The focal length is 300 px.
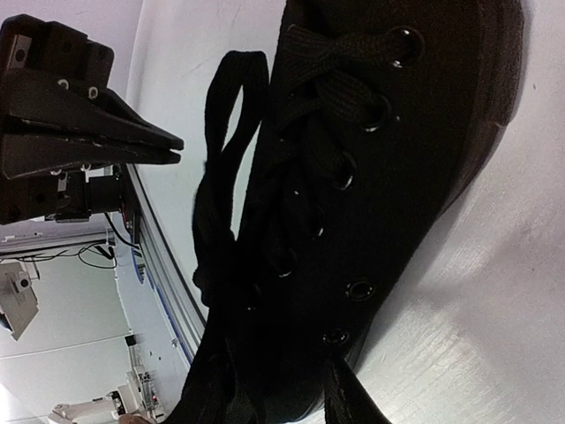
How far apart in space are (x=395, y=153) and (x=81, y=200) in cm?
48.0

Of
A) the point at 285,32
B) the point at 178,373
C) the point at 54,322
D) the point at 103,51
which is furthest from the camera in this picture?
the point at 54,322

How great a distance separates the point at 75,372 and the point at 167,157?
6.758 feet

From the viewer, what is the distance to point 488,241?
8.1cm

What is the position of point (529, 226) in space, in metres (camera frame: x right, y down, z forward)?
(0.076, 0.004, 0.070)

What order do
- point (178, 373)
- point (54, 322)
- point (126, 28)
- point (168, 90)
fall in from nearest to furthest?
point (168, 90) < point (178, 373) < point (126, 28) < point (54, 322)

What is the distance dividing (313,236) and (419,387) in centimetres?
8.7

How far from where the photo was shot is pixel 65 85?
4.55 inches

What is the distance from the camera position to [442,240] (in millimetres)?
95

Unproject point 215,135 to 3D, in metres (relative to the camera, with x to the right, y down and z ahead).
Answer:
(-0.022, -0.028, 0.107)

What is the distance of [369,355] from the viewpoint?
125 mm

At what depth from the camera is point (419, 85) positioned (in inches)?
2.21

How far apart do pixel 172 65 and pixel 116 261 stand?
0.61 m

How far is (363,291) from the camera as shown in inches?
3.00

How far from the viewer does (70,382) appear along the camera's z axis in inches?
56.23

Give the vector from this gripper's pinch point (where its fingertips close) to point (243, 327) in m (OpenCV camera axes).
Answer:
(-0.013, -0.013, 0.003)

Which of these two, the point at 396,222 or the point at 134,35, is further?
the point at 134,35

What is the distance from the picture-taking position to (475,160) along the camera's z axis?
68mm

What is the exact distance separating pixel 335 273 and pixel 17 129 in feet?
0.43

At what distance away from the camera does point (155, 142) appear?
0.11m

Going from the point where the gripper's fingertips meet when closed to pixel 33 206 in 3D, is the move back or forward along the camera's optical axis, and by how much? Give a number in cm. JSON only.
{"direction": "forward", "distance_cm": 3.8}

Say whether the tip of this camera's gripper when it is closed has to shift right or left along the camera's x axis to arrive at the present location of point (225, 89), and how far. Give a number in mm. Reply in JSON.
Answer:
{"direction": "left", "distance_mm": 21}

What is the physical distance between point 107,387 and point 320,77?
2264mm

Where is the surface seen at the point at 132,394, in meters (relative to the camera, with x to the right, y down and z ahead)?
(-0.451, 0.572, 0.768)

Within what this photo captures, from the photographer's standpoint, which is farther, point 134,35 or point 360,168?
point 134,35

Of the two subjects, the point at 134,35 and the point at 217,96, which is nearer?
the point at 217,96

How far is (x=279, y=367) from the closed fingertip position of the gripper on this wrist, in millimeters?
5
